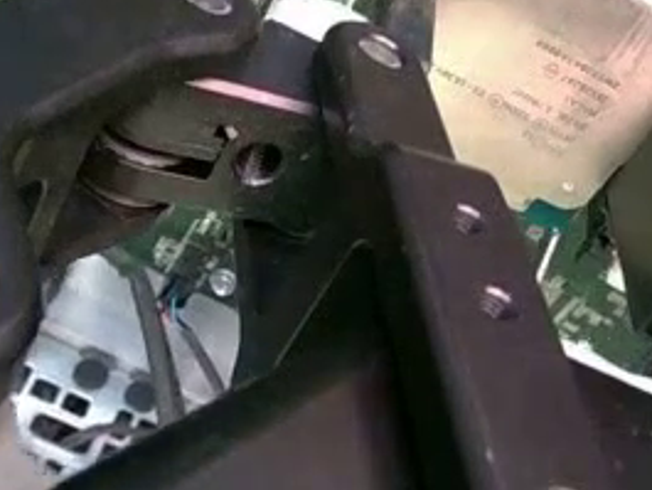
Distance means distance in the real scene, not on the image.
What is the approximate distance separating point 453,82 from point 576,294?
0.132 meters

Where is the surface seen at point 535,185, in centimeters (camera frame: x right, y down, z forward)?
(3.4, -1.0, 15.6)

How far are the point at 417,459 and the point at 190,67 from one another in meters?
0.047

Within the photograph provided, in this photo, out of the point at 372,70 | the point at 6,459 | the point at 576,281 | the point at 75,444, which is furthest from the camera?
the point at 75,444

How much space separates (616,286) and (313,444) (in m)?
0.204

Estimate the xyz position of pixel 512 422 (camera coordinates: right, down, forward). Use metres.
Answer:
(0.013, 0.012, 0.068)

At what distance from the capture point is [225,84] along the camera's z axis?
0.333 ft

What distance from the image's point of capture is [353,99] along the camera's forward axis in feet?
0.325

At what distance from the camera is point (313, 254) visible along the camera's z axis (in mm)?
100

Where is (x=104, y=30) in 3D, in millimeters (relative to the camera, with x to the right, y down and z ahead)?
(-20, -20, 93)

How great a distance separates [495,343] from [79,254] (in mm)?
46

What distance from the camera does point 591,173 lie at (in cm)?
15.3

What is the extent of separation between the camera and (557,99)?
0.474 ft

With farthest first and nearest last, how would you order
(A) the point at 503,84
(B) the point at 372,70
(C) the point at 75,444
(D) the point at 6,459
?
(C) the point at 75,444 → (A) the point at 503,84 → (B) the point at 372,70 → (D) the point at 6,459

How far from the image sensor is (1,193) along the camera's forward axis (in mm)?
74

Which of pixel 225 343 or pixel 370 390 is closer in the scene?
pixel 370 390

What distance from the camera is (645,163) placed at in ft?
0.477

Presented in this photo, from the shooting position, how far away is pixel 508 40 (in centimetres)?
13.9

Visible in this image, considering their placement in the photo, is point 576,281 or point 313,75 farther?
point 576,281

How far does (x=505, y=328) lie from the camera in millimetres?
76

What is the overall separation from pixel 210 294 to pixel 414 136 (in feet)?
0.612

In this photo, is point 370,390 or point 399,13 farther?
point 399,13

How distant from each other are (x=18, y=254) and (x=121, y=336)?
0.817ft
